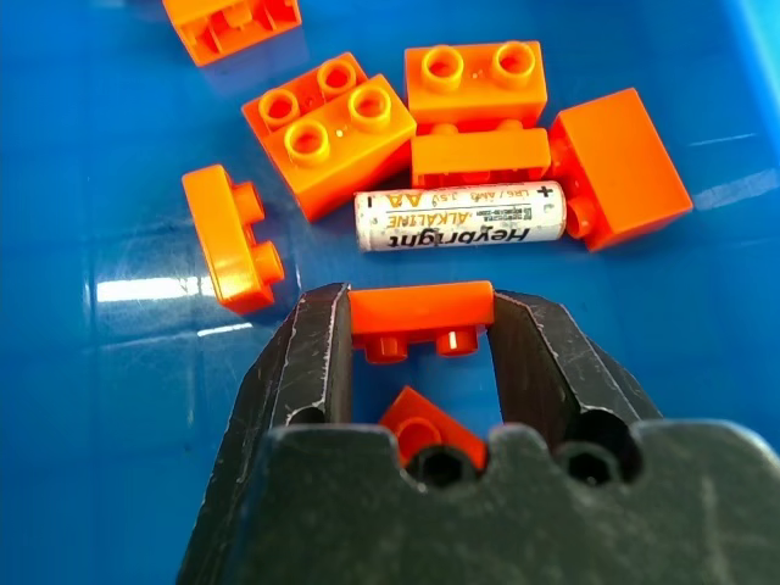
> the spot where the battery seen at (461, 216) is: what camera-relative move (left/right, up/down, forward/back) gets the long brick seen at (482, 154) there? In millimeters, please. Positive means right and down and forward.
-5, 14, -1
> For reaching the small orange brick seen at (423, 315), does the long brick seen at (482, 154) go up or down in the picture?
down
